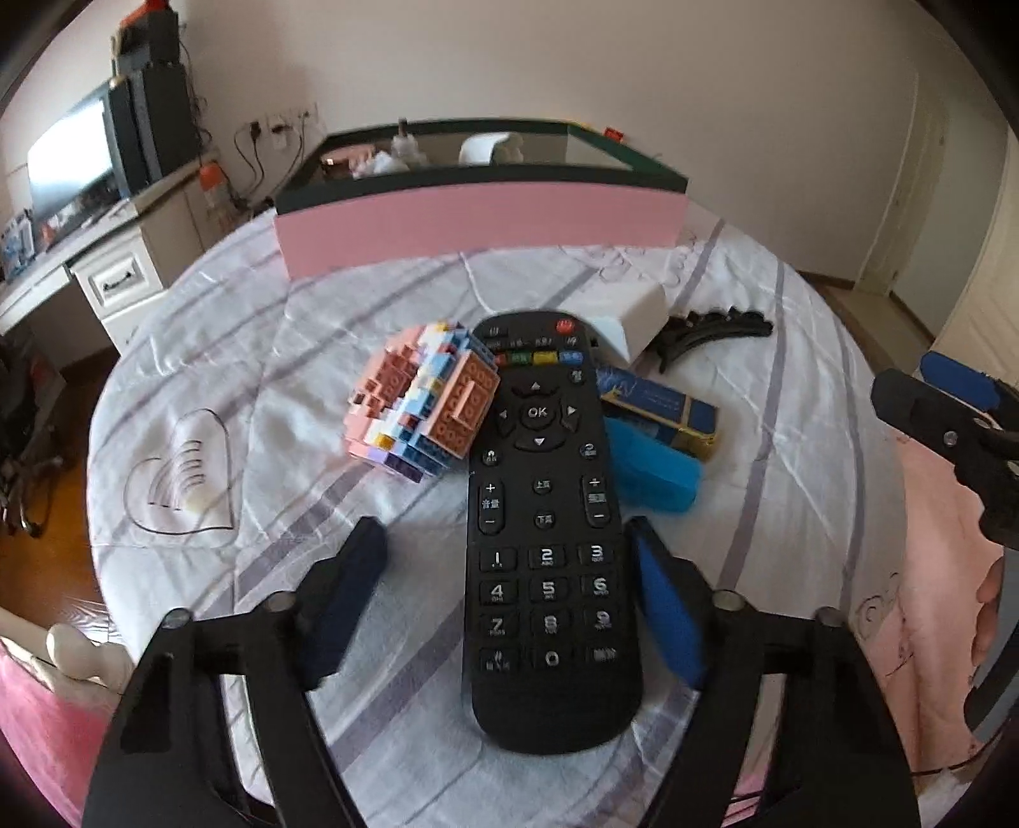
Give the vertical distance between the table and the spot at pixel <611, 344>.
18 mm

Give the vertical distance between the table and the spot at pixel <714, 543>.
0 mm

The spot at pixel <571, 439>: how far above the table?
21 mm

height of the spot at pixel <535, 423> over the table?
21 mm

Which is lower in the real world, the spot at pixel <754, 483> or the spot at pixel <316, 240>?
the spot at pixel <754, 483>

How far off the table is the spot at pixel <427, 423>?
30 mm

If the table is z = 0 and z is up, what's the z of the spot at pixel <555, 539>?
18 mm

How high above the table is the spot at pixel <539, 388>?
22 mm

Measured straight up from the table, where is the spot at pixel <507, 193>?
37 mm

